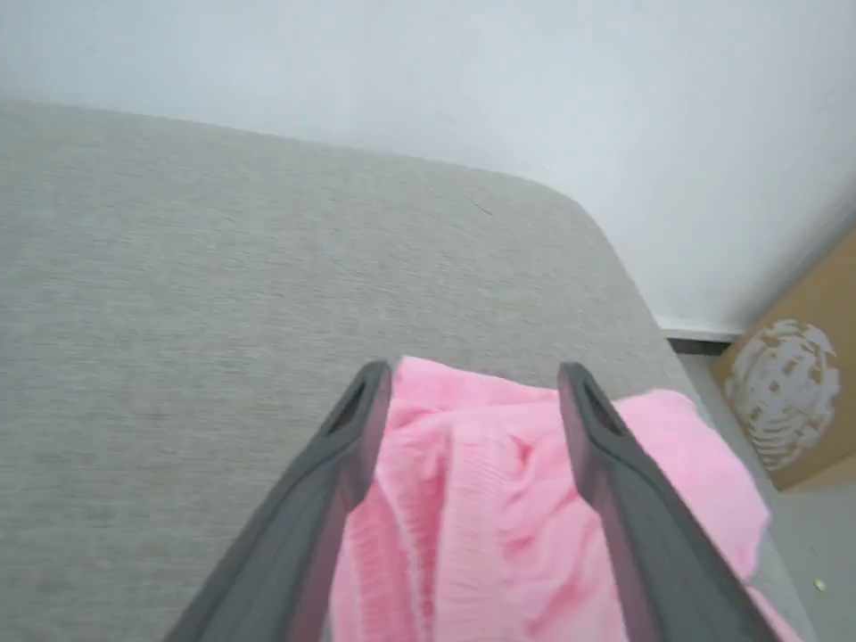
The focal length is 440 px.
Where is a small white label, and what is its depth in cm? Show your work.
Location: (781, 386)
Edge pixels: (757, 333), (818, 440)
Span in pixels = √((818 − 757)² + (440 − 333)²) = 123 px
Real span ≈ 20.0 cm
Depth = focal length × real span / span in pixels = 440 × 20.0 / 123 = 71.5 cm
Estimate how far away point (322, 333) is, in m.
0.221
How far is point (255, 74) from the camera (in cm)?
41.7
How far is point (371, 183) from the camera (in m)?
0.350
